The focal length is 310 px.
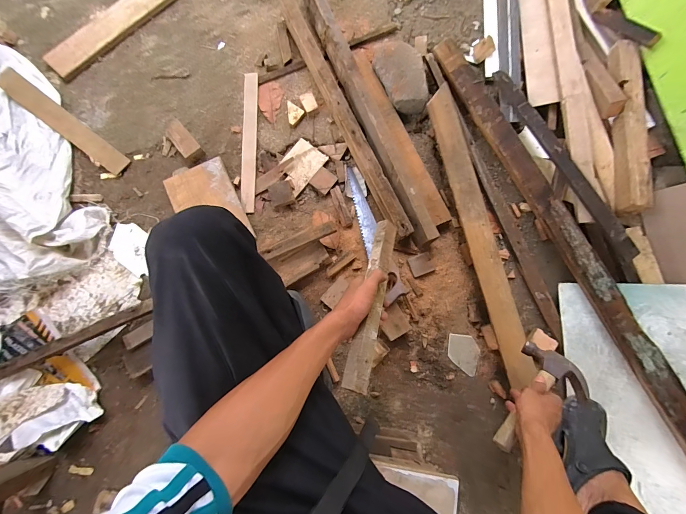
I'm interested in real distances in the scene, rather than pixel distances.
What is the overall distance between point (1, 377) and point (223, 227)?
83.3 centimetres

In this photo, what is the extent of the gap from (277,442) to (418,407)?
0.53m

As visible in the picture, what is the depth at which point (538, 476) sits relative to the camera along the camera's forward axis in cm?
41.3

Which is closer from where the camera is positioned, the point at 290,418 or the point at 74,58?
the point at 290,418

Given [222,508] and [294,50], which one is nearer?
[222,508]

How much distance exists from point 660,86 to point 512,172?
449 mm

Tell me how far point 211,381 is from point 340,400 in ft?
1.59

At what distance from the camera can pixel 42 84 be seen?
922 millimetres

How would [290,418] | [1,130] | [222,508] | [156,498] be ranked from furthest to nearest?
[1,130], [290,418], [222,508], [156,498]

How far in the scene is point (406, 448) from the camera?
66.6cm

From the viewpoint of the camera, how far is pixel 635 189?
0.76m

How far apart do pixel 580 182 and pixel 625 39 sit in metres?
0.45

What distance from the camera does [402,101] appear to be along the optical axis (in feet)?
2.78

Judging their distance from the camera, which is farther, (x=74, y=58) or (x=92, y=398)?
(x=74, y=58)

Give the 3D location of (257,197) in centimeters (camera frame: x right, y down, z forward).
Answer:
(-23.7, -16.7, 85.9)

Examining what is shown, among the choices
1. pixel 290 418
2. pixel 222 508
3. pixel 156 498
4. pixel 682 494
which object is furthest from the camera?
pixel 682 494

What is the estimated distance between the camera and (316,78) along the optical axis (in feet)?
2.95

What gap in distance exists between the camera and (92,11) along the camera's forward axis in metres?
1.00

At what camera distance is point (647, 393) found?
27.37 inches

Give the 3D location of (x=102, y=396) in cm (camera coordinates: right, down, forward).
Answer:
(-59.5, 34.4, 76.0)

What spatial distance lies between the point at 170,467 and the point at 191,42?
115.3cm

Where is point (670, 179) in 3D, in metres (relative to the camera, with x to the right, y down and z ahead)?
(0.879, -0.209, 0.826)

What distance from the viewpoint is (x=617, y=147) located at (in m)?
0.81
